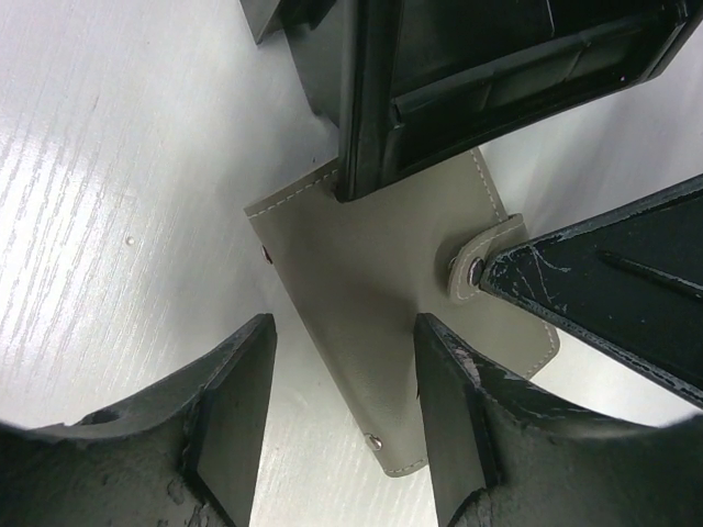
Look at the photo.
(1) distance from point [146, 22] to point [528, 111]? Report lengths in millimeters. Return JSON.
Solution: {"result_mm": 109}
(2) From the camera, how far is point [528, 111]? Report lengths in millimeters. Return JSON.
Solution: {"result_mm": 134}
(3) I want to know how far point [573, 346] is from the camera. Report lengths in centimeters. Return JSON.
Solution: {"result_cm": 19.7}
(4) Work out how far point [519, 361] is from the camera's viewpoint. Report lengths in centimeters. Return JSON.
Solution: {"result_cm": 17.1}
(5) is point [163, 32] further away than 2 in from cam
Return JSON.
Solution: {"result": true}
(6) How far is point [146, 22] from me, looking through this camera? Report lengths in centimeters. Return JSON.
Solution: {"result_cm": 12.9}
